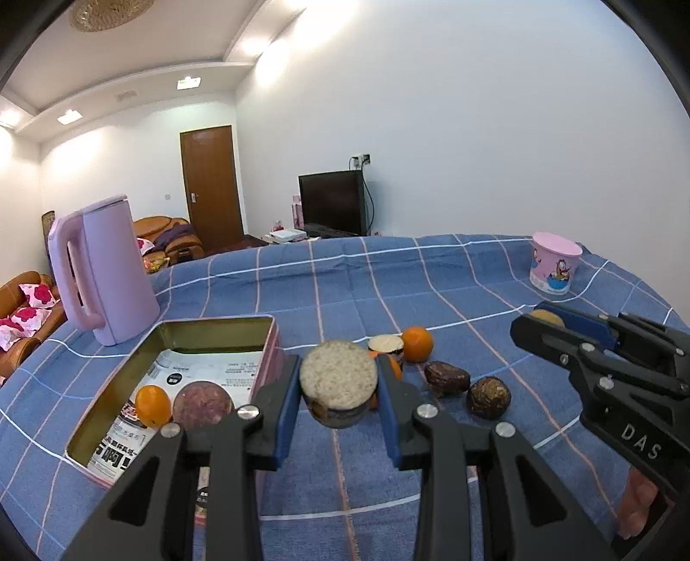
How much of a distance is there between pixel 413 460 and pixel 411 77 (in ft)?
5.469

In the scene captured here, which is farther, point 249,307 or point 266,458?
point 249,307

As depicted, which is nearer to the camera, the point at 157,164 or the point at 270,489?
the point at 270,489

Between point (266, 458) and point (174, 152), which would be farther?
point (174, 152)

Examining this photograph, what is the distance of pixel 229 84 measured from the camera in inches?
115.47

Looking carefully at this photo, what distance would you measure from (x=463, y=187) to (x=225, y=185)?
151.46 inches

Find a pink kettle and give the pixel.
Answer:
(104, 268)

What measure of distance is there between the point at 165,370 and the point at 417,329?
0.275 m

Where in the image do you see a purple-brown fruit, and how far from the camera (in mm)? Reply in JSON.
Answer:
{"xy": [203, 404], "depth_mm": 154}

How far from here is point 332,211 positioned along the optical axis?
6.031 ft

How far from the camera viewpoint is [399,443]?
68 millimetres

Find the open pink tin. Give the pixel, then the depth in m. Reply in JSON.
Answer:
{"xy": [242, 322], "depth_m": 0.257}

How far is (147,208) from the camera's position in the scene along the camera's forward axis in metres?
3.083

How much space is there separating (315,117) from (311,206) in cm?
80.6

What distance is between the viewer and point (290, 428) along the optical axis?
8.3cm

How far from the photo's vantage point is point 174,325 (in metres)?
0.259

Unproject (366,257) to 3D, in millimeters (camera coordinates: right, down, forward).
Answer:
(47, -60, 419)

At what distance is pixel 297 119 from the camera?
6.825 feet

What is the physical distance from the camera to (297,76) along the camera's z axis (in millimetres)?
1851

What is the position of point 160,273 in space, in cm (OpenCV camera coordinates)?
(-34.3, -4.1, 42.6)
